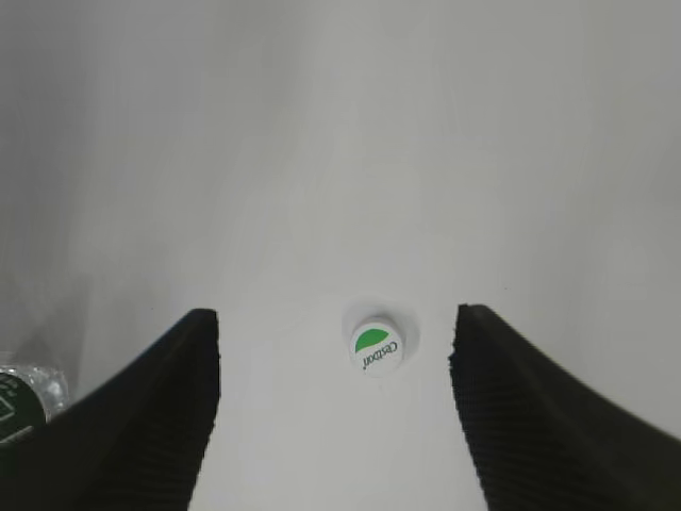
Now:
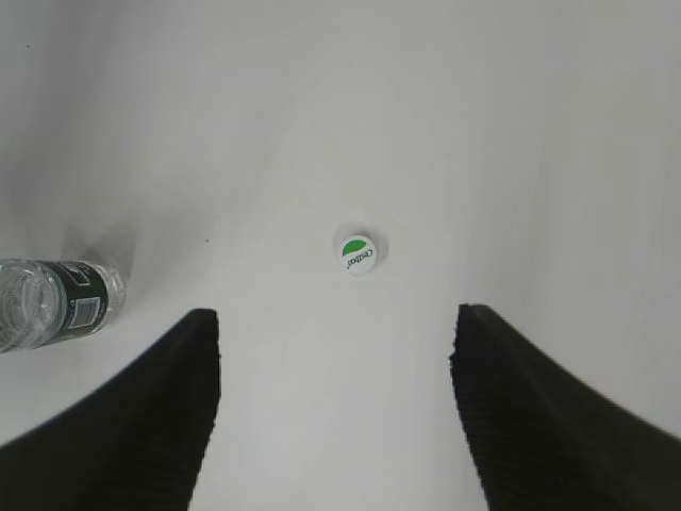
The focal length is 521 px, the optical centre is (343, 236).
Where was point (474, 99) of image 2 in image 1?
[532, 125]
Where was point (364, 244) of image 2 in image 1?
[385, 335]
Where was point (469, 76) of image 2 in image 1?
[525, 91]
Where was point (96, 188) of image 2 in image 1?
[28, 265]
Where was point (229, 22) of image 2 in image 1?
[187, 32]
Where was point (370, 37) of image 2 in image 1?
[382, 43]
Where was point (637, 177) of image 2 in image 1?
out of view
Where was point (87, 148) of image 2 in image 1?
[14, 212]
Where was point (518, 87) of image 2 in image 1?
[597, 105]
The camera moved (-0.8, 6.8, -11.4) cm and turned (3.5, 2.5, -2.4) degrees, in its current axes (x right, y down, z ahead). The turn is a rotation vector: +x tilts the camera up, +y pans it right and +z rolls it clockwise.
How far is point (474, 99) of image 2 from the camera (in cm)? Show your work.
In image 1: (532, 125)
Lens distortion: small
Without the rotation = (532, 125) rotated by (-3.5, -2.5, 2.4) degrees = (509, 167)
Disparity in y = 167 - 99 = 68 px
Pixels from centre = 167 - 236 = -69 px
Depth = (focal length · move down - pixels from centre · move ahead) / disparity = (521 · 6.8 - (-69) · (-11.4)) / 68 = (3542.8 - 786.6) / 68 = 2756.2 / 68 = 40.5 cm
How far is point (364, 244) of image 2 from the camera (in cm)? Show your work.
In image 1: (385, 335)
Lens distortion: small
Without the rotation = (385, 335) rotated by (-3.5, -2.5, 2.4) degrees = (358, 369)
Disparity in y = 369 - 244 = 125 px
Pixels from centre = 369 - 236 = 133 px
Depth = (focal length · move down - pixels from centre · move ahead) / disparity = (521 · 6.8 - 133 · (-11.4)) / 125 = (3542.8 - (-1516.2)) / 125 = 5059 / 125 = 40.5 cm
